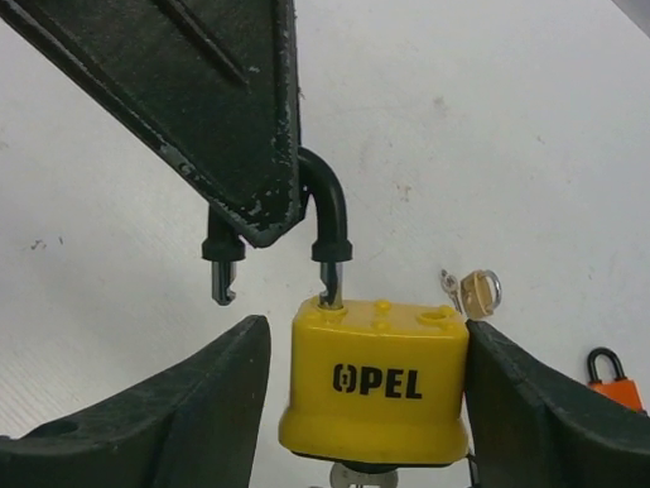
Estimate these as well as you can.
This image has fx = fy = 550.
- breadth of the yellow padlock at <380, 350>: 4 cm
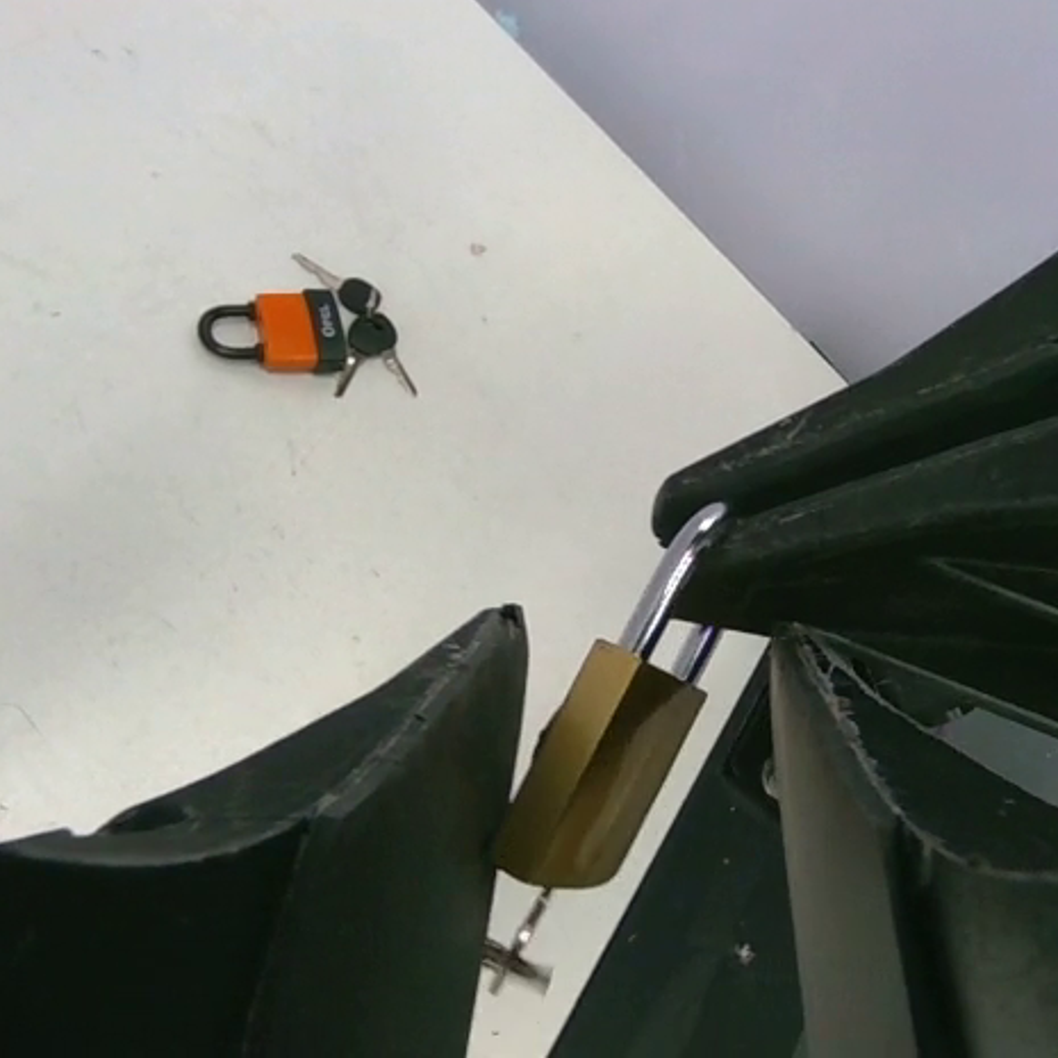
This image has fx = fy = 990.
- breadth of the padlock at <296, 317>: 4 cm
